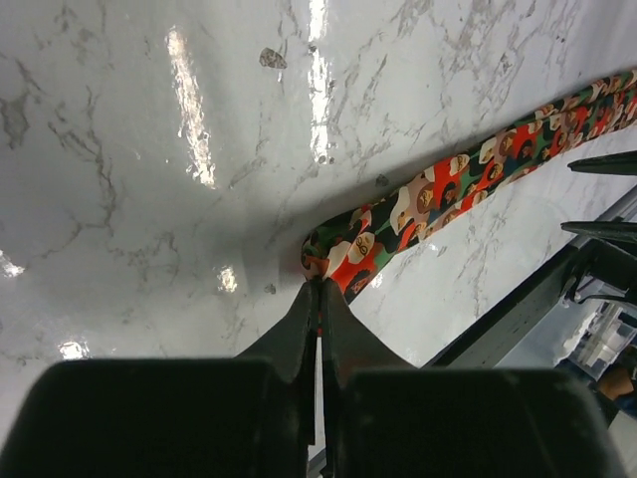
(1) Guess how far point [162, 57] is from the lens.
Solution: The camera is 0.105 m from point [162, 57].
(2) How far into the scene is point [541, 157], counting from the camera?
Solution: The depth is 0.275 m.
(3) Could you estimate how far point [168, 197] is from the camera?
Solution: Approximately 0.125 m.
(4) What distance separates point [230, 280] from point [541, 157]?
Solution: Around 0.238 m, point to point.
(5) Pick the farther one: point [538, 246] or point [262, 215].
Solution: point [538, 246]
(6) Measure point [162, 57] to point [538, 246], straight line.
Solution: approx 0.434 m
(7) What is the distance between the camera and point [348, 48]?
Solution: Point [348, 48] sits about 0.143 m away.
